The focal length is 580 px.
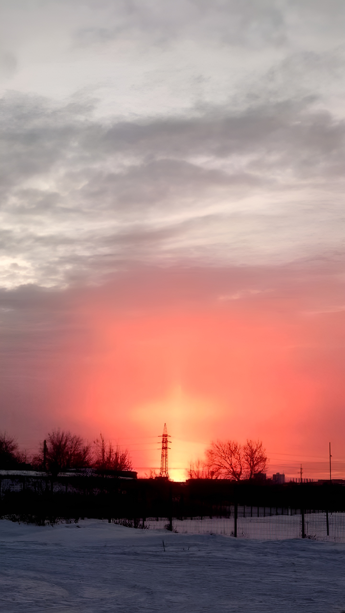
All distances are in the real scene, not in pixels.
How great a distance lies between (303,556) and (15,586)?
9028mm

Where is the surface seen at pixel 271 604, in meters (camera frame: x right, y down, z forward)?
(1.71, 5.15, 9.96)

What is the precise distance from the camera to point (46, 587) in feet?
37.3

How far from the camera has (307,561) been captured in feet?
51.9

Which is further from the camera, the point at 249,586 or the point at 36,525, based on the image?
the point at 36,525

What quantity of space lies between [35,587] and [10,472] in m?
41.4

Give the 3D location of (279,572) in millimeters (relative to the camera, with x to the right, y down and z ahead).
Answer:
(2561, 6354, 13789)

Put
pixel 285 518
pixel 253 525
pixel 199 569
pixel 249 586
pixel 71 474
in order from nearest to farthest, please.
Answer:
pixel 249 586 → pixel 199 569 → pixel 253 525 → pixel 285 518 → pixel 71 474

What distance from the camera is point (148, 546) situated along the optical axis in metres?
19.3

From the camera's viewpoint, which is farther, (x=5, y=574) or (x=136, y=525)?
(x=136, y=525)

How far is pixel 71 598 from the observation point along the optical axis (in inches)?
409

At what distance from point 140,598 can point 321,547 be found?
10605mm

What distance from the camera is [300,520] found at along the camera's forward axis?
1449 inches

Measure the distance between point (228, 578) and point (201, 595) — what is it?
2.16m

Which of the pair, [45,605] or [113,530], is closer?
[45,605]

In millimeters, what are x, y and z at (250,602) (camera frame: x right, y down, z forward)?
(1371, 5223, 10180)

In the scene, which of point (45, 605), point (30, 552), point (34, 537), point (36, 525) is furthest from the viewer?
point (36, 525)

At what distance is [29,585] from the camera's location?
37.9ft

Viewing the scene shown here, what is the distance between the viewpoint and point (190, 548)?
18.4m

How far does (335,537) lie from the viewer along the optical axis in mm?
23625

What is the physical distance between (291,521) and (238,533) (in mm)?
8974

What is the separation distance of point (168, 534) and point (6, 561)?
8162 mm

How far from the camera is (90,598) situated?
10.4 m
